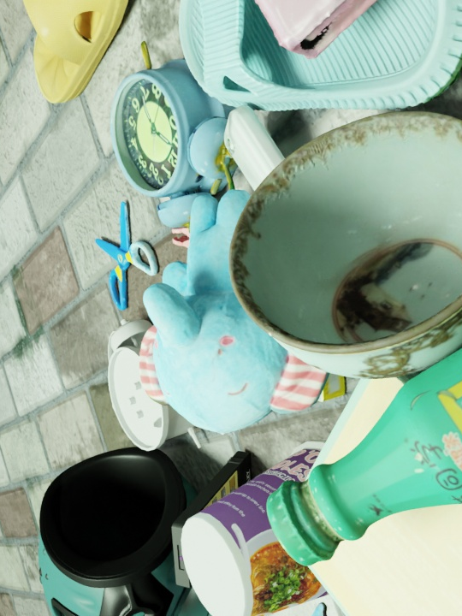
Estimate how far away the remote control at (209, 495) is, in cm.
67.0
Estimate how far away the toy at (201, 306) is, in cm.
57.6
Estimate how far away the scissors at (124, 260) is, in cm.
83.0
